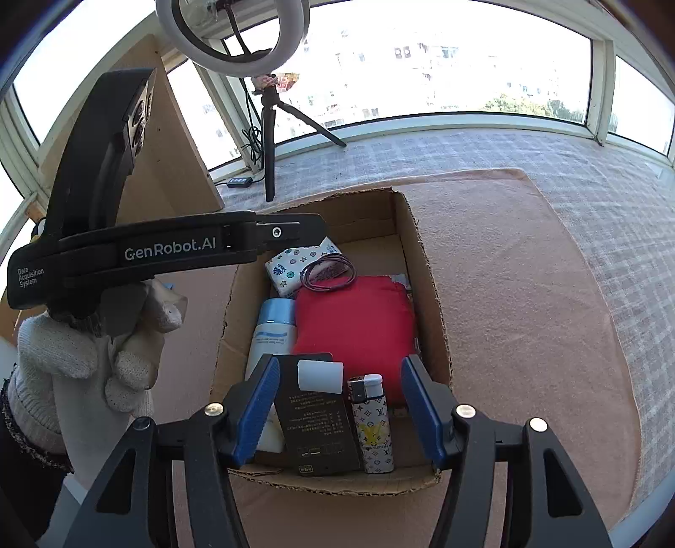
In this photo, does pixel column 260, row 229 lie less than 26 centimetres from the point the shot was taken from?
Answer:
yes
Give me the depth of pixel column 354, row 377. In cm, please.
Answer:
Approximately 16.9 centimetres.
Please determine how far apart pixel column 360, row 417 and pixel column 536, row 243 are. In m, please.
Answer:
It comes to 0.278 metres.
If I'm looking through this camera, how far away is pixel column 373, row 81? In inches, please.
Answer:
I'd say 15.6 inches.
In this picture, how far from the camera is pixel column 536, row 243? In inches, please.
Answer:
9.6 inches or so.
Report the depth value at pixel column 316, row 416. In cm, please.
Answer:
Depth: 17.0 centimetres.
